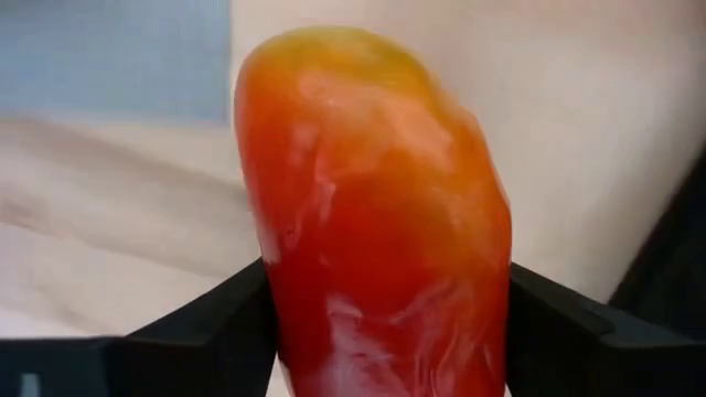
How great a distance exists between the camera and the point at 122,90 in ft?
0.44

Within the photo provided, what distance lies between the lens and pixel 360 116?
68 mm

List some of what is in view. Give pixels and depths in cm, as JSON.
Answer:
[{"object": "red-orange fruit", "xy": [370, 210], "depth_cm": 6.7}]

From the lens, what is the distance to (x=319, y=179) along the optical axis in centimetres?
6.9

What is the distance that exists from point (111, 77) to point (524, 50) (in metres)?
0.15

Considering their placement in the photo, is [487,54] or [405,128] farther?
[487,54]

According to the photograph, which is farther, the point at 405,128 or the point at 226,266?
the point at 226,266

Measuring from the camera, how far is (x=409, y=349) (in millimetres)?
72

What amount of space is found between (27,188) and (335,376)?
0.16m

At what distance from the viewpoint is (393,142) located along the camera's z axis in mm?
67

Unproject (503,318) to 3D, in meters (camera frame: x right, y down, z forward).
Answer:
(0.034, 0.026, 0.080)

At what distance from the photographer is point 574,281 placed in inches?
6.25

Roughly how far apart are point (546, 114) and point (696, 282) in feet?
0.33

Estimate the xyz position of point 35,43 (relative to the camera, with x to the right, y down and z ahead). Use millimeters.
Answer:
(-115, -58, 129)

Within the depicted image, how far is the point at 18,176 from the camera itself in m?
0.14

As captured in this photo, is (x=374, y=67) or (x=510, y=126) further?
(x=510, y=126)

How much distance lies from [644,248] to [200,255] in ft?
0.64

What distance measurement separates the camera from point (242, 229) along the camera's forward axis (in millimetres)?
152
